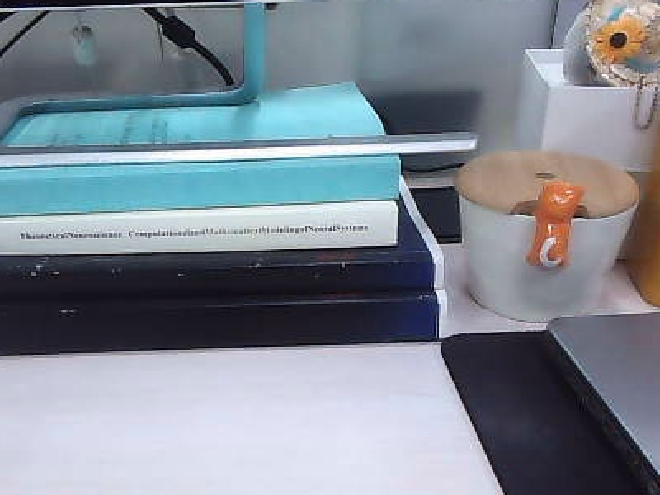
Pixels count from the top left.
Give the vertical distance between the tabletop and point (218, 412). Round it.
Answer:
0 in.
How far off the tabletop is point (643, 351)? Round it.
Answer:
1 in.
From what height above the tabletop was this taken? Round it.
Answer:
9 in.
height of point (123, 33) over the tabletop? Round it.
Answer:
6 in.
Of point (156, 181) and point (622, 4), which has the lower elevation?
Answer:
Point (156, 181).
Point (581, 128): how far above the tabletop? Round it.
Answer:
4 in.
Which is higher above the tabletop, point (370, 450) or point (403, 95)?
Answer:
Point (403, 95).
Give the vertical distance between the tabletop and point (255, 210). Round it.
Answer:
3 in.
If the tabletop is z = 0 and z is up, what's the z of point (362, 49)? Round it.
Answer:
5 in.
